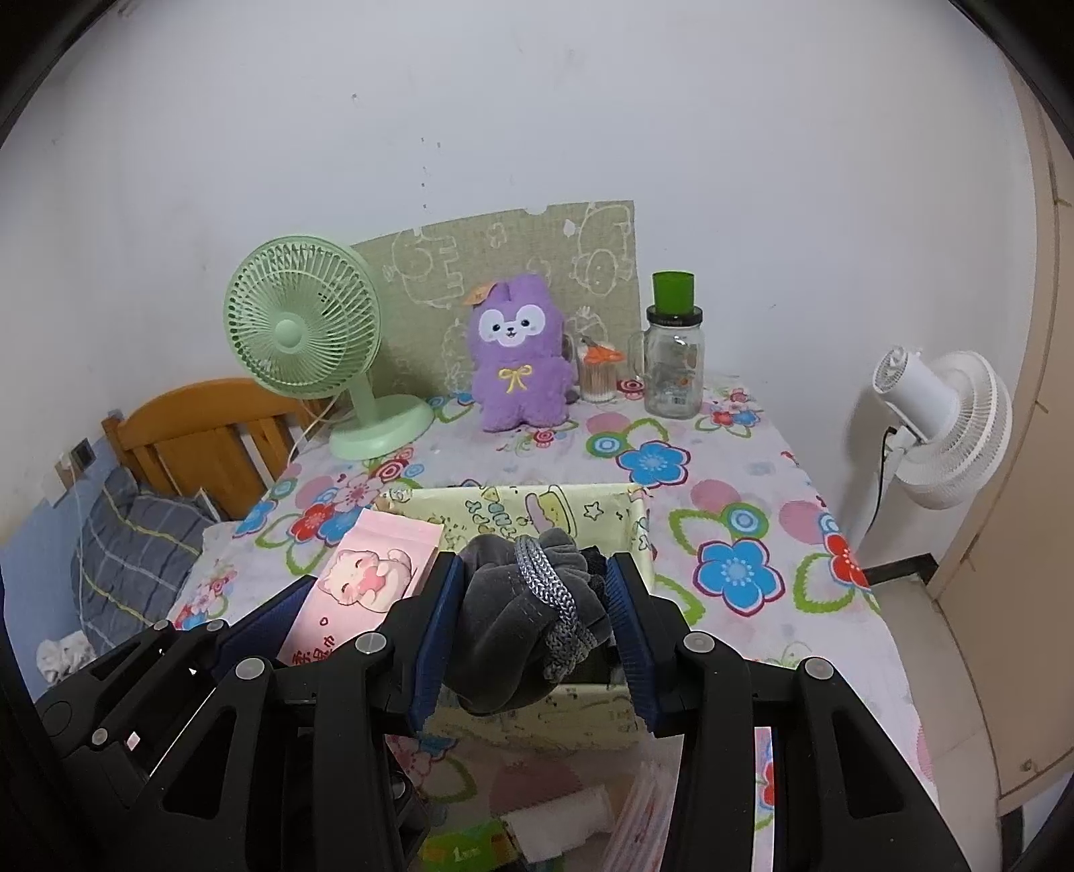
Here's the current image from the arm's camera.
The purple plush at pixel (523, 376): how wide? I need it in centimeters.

roughly 12.1 cm

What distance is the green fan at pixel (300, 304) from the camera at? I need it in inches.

Approximately 15.2 in.

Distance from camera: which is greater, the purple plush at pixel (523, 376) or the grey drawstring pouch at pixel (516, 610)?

The purple plush, by depth.

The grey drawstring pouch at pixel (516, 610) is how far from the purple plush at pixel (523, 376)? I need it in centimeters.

About 44.1 cm, straight-line.

